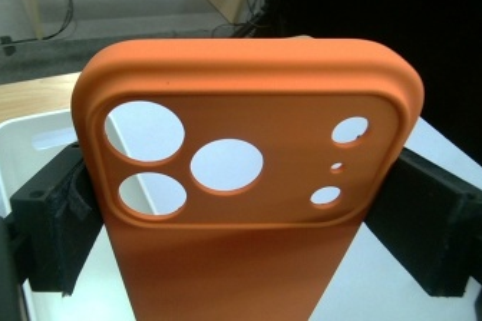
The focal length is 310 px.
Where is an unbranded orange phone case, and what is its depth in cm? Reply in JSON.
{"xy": [233, 260], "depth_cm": 9.7}
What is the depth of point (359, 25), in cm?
122.9
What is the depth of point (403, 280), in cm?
35.6
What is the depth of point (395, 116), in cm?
6.8
